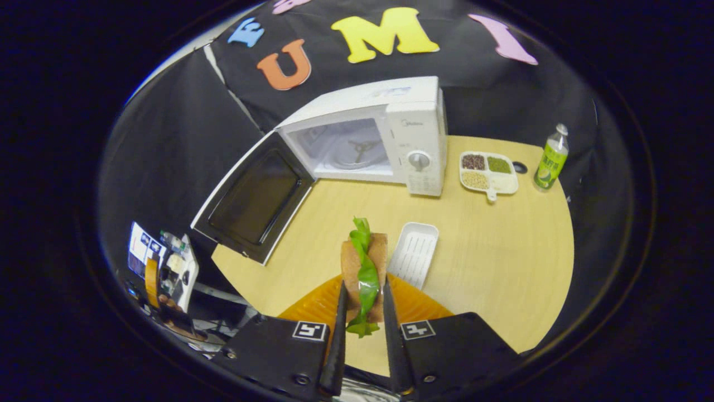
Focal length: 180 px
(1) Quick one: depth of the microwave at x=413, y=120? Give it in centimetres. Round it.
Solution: 25 centimetres.
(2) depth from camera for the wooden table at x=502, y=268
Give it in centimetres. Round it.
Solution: 24 centimetres.
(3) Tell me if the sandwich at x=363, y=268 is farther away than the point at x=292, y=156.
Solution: No.
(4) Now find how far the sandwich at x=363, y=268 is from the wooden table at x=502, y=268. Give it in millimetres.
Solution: 304 millimetres.
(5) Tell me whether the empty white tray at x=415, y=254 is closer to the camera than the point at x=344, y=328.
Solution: No.
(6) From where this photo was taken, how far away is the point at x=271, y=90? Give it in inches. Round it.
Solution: 25 inches.
